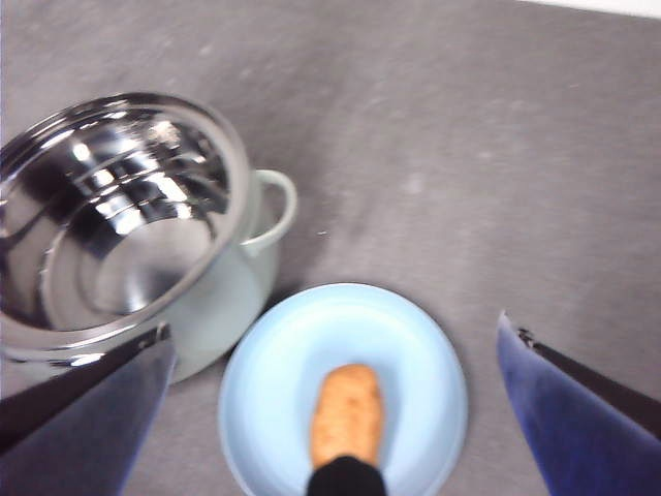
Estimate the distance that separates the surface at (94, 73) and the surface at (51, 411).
68.8 cm
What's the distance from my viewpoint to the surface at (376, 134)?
54.6 cm
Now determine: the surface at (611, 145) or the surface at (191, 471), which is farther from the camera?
the surface at (611, 145)
